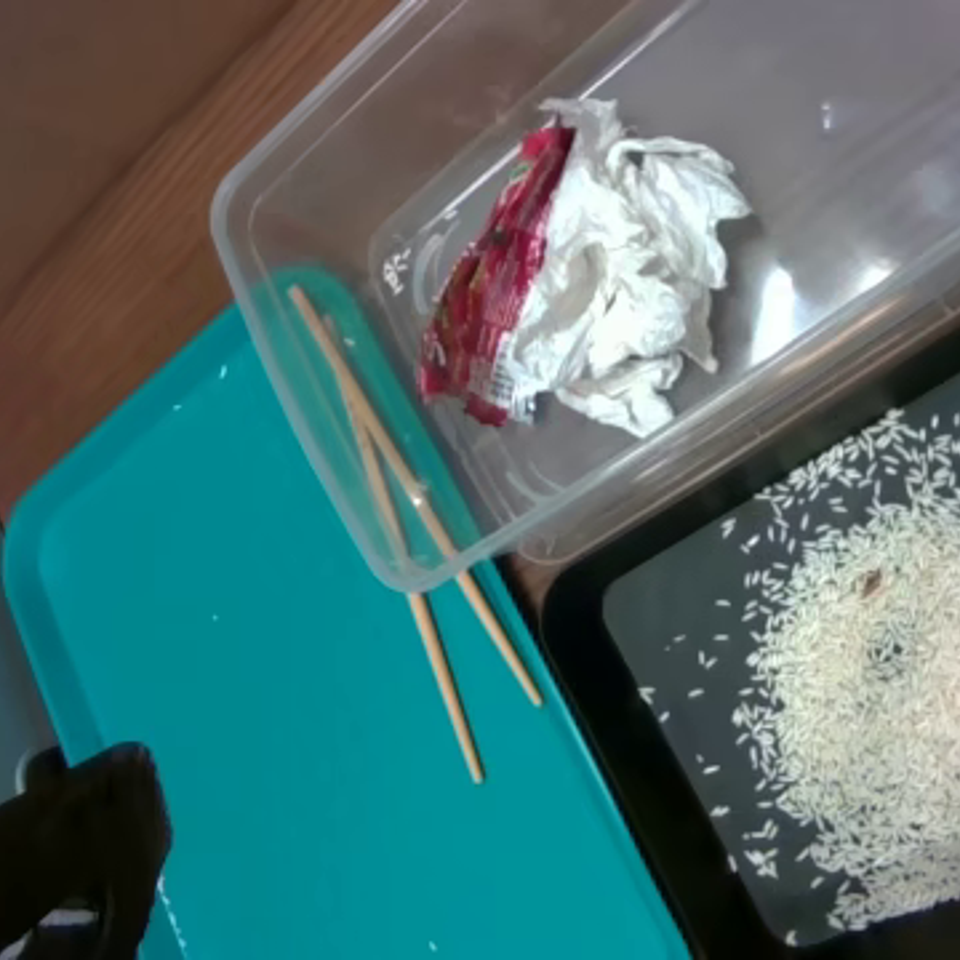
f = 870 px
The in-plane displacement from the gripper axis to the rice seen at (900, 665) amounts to 122 mm right and 130 mm down.
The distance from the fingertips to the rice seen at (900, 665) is 266 mm.
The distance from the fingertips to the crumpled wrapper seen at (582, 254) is 271 mm.
